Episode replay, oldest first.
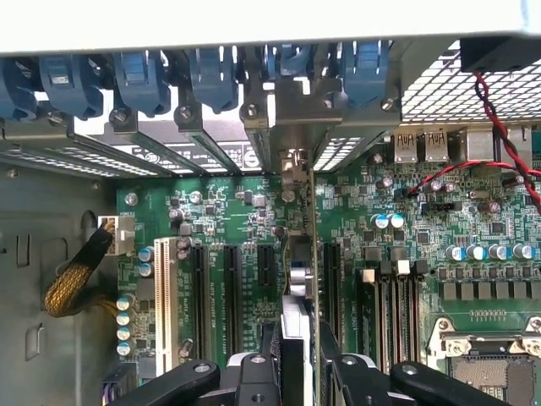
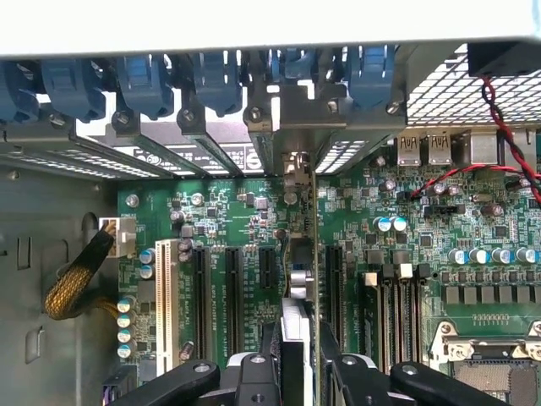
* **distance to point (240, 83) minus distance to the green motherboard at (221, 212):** -12 centimeters
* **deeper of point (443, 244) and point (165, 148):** point (443, 244)
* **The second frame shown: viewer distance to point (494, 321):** 20 centimeters
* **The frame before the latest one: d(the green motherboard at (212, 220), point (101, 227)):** 6 centimeters
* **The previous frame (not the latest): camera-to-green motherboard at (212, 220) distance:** 21 centimeters
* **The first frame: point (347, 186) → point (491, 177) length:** 9 centimeters
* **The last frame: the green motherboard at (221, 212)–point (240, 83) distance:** 12 centimeters
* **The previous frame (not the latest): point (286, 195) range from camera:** 21 centimeters
